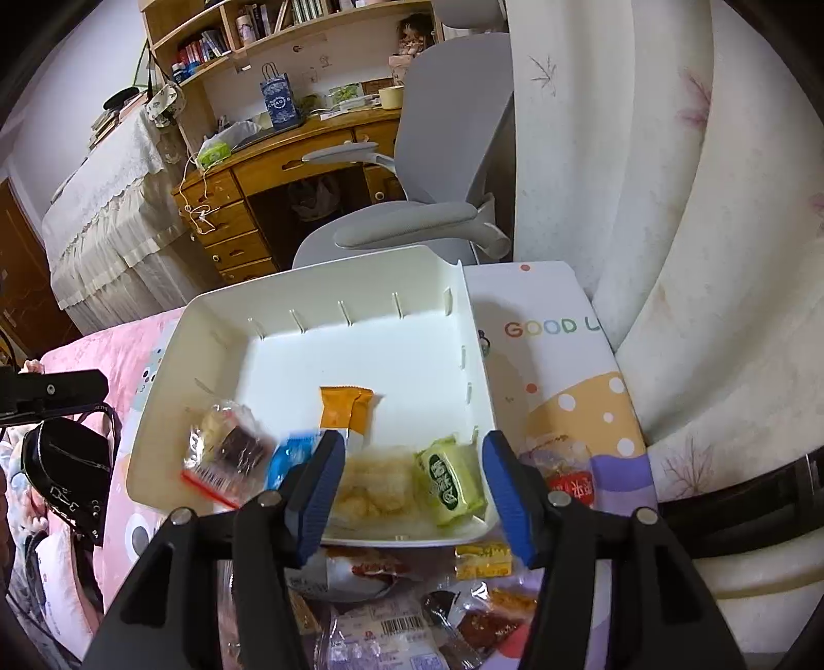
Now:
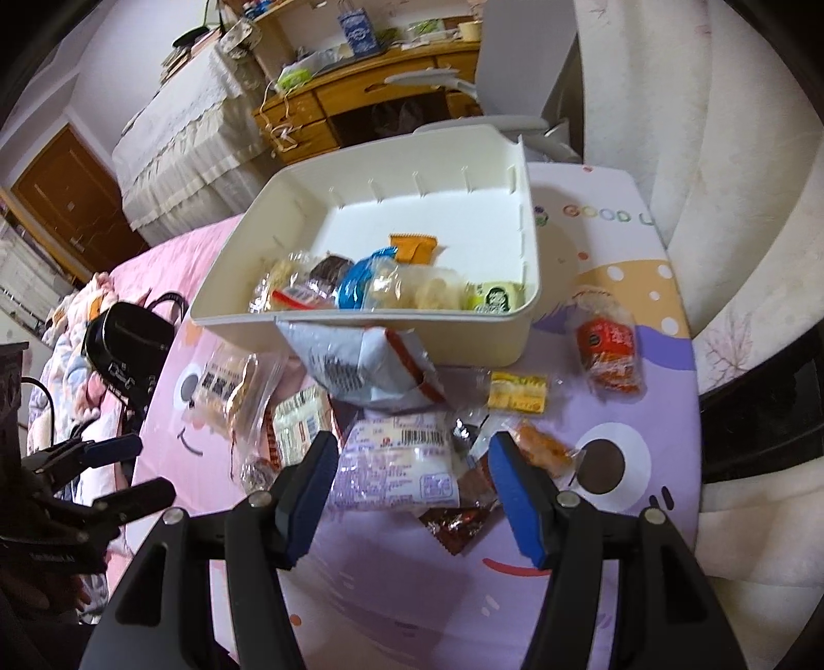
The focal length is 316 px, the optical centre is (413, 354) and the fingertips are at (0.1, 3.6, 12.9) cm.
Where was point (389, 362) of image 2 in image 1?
[358, 584]
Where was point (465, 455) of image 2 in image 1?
[444, 625]
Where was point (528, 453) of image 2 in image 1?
[503, 613]
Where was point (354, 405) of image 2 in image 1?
[328, 601]
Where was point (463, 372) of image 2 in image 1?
[425, 550]
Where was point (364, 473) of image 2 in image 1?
[356, 662]
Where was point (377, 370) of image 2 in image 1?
[344, 585]
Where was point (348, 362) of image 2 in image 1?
[315, 582]
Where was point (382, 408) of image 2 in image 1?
[356, 602]
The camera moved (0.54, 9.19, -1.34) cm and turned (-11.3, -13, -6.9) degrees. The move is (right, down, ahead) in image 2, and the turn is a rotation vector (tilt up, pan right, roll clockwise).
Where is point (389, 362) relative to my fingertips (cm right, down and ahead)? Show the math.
In image 1: (358, 584)
Lens distortion: too large to triangulate
Depth by eye ≈ 18.1 cm
Right of the camera = (x − centre x) × depth ÷ focal length = (389 − 413) × 18.1 ÷ 316 = -1.4 cm
Down from the camera = (y − centre y) × depth ÷ focal length = (362 − 354) × 18.1 ÷ 316 = 0.5 cm
From the fingertips = (right, down, depth) − fingertips = (-1.4, 0.5, 18.1) − (0.1, 3.6, 12.9) = (-1.5, -3.1, 5.2) cm
If I closed now, would that point be between the fingertips? no
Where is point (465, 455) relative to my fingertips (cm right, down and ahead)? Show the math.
In image 1: (444, 625)
Lens distortion: too large to triangulate
Depth by eye ≈ 20.5 cm
Right of the camera ≈ 3.6 cm
Down from the camera ≈ 6.8 cm
From the fingertips = (right, down, depth) − fingertips = (3.6, 6.8, 20.5) − (0.1, 3.6, 12.9) = (3.5, 3.2, 7.6) cm
If I closed now, would that point be between the fingertips? no
